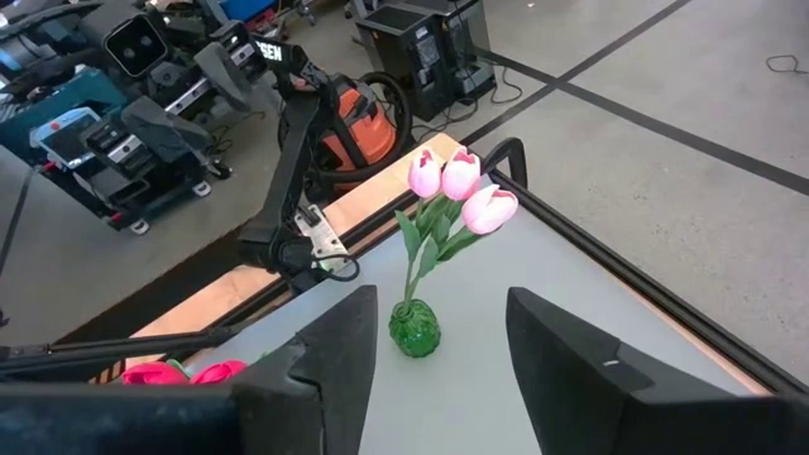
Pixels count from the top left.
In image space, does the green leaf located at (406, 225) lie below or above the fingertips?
Above
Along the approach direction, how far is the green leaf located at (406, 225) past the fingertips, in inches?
10.8 in
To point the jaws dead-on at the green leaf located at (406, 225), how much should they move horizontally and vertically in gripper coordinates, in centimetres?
Left: 1.1 cm, down: 7.9 cm
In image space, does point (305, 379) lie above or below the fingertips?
Below
